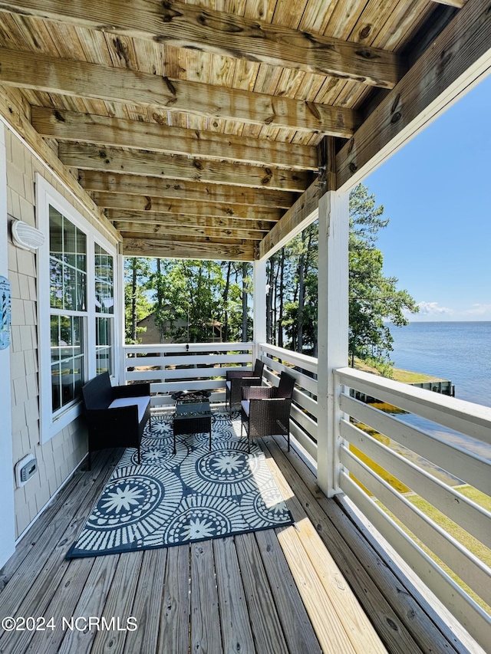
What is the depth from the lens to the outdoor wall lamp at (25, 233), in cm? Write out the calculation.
Edges: (11, 224), (44, 242)
True span across the line of sight ≈ 26.3 cm
Apparent span = sqrt((44 - 11)^2 + (242 - 224)^2) = 38 px
Focal length ≈ 270 px
Distance = focal length * true span / apparent span = 270 * 26.3 / 38 = 186.9 cm
